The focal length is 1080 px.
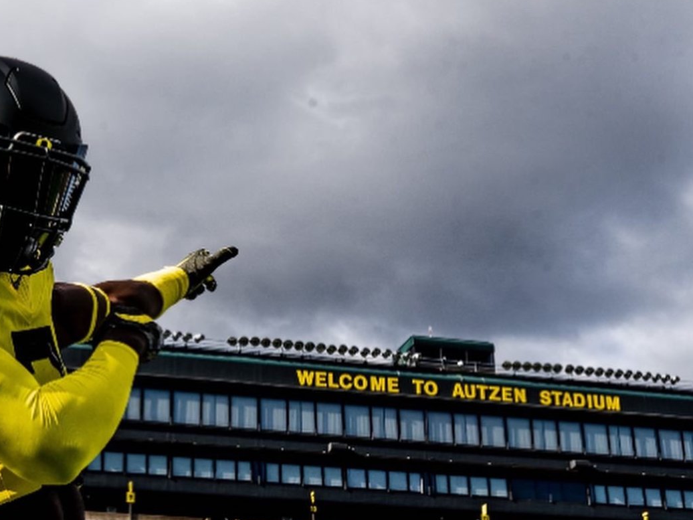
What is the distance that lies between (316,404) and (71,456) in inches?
1942

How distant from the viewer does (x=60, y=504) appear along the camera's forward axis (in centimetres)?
354

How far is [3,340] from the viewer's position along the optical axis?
11.3 feet

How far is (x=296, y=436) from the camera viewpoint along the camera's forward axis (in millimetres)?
50619

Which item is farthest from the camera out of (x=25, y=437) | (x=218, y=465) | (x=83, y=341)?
(x=218, y=465)

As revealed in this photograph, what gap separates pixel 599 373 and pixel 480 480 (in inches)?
449

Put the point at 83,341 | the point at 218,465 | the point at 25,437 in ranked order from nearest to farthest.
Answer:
the point at 25,437 < the point at 83,341 < the point at 218,465

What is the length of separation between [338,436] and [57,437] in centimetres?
4886

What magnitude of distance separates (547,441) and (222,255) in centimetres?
5188

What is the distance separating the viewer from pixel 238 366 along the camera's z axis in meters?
51.4

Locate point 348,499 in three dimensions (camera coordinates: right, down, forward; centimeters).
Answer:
(8, 1107, 5017)

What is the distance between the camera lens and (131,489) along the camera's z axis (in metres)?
46.4

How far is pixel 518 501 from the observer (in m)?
52.8

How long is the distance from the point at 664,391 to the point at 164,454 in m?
26.9

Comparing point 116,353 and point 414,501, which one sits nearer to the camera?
point 116,353

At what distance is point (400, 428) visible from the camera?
173ft

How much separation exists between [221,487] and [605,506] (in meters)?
19.4

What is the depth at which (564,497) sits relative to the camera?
176 ft

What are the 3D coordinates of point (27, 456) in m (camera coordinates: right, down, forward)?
(-0.89, 0.55, 3.01)

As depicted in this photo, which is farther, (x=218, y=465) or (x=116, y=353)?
(x=218, y=465)

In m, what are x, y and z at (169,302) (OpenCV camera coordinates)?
(-0.73, 0.18, 4.47)

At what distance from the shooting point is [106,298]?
4260mm

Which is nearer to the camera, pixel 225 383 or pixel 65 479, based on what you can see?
pixel 65 479
